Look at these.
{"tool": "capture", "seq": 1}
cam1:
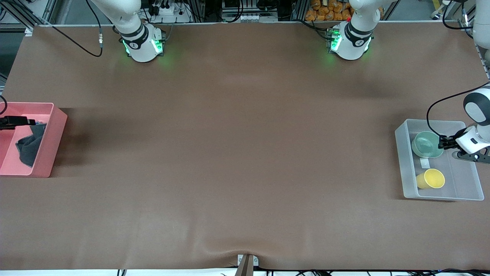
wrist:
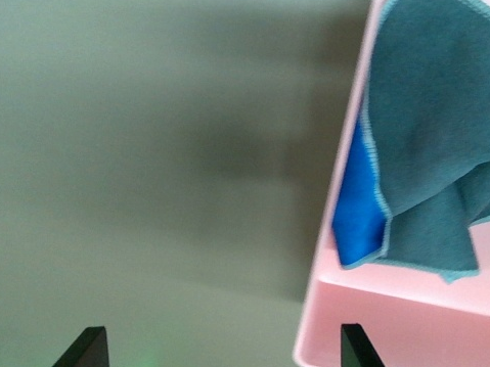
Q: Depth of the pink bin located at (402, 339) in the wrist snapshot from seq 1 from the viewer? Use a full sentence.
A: The pink bin located at (402, 339) in the wrist snapshot from seq 1 sits 0.350 meters from the camera.
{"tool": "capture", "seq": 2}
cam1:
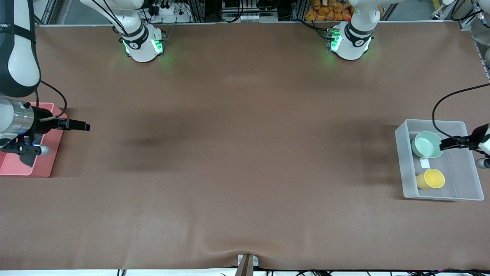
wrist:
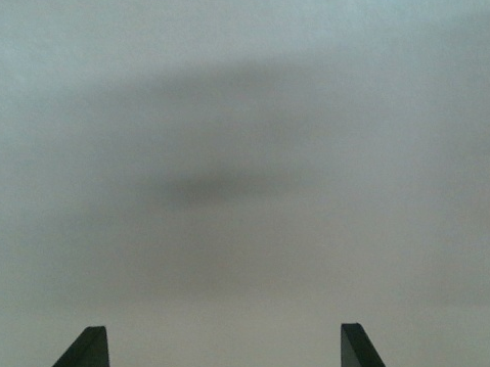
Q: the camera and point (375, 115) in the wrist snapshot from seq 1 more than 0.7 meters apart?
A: no
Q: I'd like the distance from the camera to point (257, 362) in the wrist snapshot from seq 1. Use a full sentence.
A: The distance between the lens and point (257, 362) in the wrist snapshot from seq 1 is 0.479 meters.
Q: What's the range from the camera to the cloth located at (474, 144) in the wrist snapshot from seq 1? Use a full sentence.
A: The depth of the cloth located at (474, 144) in the wrist snapshot from seq 1 is 0.276 meters.
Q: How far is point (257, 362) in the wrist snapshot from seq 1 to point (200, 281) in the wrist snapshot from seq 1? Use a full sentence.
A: The estimated distance from point (200, 281) in the wrist snapshot from seq 1 to point (257, 362) in the wrist snapshot from seq 1 is 0.134 meters.
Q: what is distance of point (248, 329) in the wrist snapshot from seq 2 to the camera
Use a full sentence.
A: The distance between the lens and point (248, 329) in the wrist snapshot from seq 2 is 0.535 meters.
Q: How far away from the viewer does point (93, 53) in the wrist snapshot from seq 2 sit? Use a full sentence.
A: The z-distance from the camera to point (93, 53) in the wrist snapshot from seq 2 is 0.422 meters.
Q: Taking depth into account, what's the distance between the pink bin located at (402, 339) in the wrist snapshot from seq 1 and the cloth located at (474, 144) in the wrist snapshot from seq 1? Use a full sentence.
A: The straight-line distance between the pink bin located at (402, 339) in the wrist snapshot from seq 1 and the cloth located at (474, 144) in the wrist snapshot from seq 1 is 0.185 meters.
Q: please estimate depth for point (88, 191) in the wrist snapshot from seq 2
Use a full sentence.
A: From where the picture was taken, point (88, 191) in the wrist snapshot from seq 2 is about 0.486 meters away.
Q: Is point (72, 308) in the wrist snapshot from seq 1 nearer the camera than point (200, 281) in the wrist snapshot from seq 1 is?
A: no
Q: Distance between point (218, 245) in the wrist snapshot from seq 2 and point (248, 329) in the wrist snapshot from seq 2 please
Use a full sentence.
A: A straight line from point (218, 245) in the wrist snapshot from seq 2 to point (248, 329) in the wrist snapshot from seq 2 would be 0.134 meters long.
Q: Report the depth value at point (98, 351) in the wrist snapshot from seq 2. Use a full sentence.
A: From where the picture was taken, point (98, 351) in the wrist snapshot from seq 2 is about 0.140 meters away.
